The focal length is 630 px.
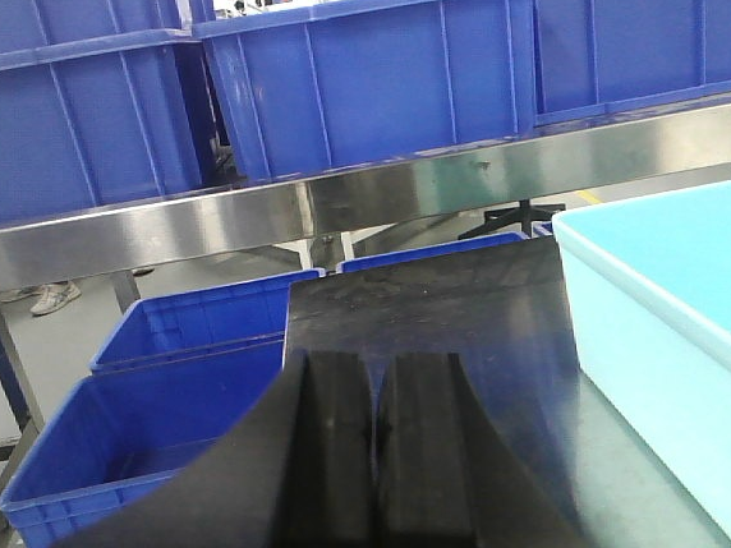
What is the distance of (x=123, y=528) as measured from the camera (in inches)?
2.50

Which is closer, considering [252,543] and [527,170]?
[252,543]

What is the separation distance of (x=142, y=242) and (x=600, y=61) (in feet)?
1.805

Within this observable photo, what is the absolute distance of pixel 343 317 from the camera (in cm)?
53.5

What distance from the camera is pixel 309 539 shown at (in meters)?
0.078

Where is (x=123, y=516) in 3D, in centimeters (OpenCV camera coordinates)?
(-2.5, 2.5, 6.7)

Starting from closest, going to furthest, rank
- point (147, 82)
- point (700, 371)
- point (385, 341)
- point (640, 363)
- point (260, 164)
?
1. point (700, 371)
2. point (640, 363)
3. point (385, 341)
4. point (147, 82)
5. point (260, 164)

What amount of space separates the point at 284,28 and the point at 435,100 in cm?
16.5

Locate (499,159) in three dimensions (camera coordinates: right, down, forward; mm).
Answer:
(125, -108, 593)

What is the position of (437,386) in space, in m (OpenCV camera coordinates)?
(0.012, 0.018, 0.103)

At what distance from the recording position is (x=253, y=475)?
7.7 centimetres

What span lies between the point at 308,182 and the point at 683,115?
352 millimetres

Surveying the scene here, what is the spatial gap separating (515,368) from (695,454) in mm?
151

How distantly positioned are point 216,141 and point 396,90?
0.283 m

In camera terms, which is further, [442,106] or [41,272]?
[442,106]

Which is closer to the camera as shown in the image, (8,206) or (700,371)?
(700,371)

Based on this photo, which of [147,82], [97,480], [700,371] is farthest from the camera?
[97,480]

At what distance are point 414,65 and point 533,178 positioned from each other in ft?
0.534

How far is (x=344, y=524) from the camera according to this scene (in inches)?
3.17

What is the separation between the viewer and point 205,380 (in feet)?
3.541

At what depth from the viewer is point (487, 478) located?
0.083m

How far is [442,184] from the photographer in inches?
23.64

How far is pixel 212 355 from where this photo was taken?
107.3 cm
